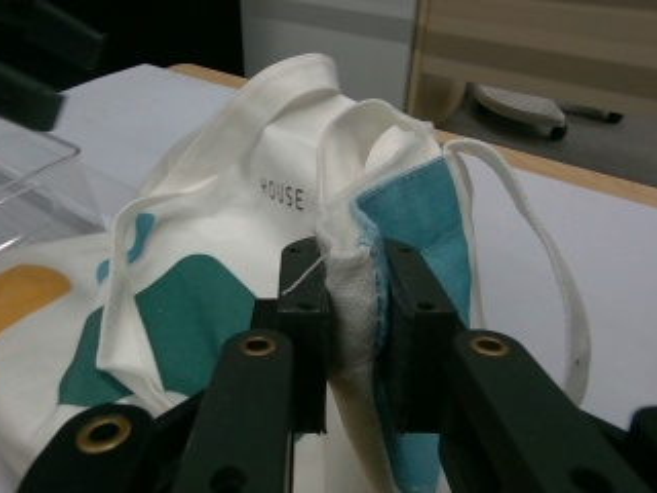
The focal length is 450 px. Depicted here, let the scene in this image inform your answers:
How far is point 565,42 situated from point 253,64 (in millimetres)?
1116

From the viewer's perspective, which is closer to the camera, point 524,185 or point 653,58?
point 524,185

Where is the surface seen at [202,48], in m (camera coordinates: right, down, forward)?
(-0.447, -0.701, 1.550)

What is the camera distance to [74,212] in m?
0.342

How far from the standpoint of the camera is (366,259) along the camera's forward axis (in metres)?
0.090

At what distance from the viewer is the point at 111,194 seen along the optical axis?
41.4cm

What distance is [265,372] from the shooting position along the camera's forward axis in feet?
0.207

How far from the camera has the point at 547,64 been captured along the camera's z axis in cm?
133.1

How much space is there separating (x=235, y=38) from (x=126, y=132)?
1.340 meters

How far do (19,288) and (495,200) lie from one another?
1.264 feet

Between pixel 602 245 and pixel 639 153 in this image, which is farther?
pixel 639 153

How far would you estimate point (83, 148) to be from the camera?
483mm

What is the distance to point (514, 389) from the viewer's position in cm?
6.0

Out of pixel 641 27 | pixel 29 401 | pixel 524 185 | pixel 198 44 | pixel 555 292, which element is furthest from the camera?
pixel 198 44

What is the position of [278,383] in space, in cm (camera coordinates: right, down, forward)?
(-0.7, 1.9, 6.1)

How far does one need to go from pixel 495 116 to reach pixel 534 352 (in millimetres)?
1895

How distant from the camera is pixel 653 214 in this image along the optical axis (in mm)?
406
